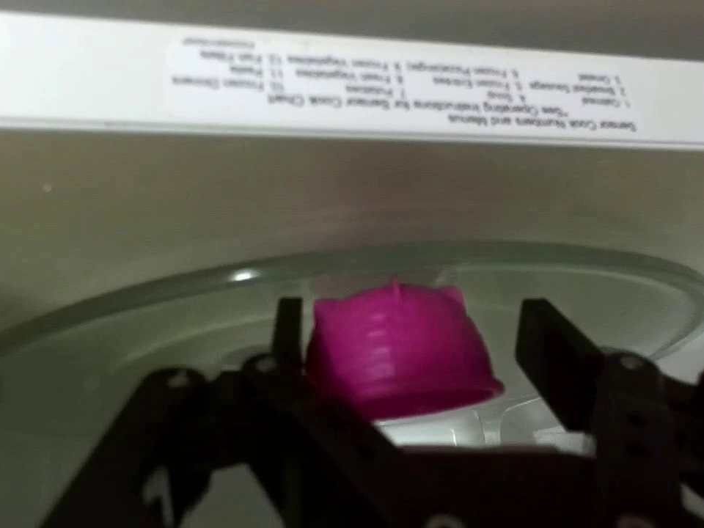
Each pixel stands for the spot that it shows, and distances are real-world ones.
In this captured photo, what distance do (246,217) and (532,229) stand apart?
9.7 centimetres

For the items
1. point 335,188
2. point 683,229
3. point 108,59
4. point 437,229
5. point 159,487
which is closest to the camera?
point 159,487

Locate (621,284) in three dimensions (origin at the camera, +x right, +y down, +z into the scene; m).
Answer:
(0.093, 0.007, 0.194)

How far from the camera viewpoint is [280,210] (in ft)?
0.51

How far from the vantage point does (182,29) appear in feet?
0.42

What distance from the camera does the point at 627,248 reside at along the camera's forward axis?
214 mm

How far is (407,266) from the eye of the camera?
0.508 ft

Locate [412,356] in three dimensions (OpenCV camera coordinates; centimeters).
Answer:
(1.6, 2.5, 14.8)

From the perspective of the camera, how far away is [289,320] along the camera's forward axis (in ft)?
0.47

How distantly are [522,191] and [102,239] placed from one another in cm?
12.5

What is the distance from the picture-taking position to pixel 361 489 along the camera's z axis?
77 millimetres

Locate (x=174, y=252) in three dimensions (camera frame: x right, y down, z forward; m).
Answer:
(-0.057, -0.004, 0.168)

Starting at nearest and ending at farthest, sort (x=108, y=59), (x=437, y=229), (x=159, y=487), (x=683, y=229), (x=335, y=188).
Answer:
(x=159, y=487) < (x=108, y=59) < (x=335, y=188) < (x=437, y=229) < (x=683, y=229)

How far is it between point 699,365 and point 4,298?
1.167ft

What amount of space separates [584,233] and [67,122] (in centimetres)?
16.8

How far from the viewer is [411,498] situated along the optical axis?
0.07 meters

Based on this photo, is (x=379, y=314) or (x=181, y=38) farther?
(x=379, y=314)

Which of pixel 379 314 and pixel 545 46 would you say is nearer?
pixel 379 314

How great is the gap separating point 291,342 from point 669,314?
0.605ft

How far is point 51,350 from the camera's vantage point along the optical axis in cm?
18.1

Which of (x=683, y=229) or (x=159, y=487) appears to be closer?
(x=159, y=487)

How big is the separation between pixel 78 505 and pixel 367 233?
4.59 inches

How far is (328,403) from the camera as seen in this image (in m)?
0.10
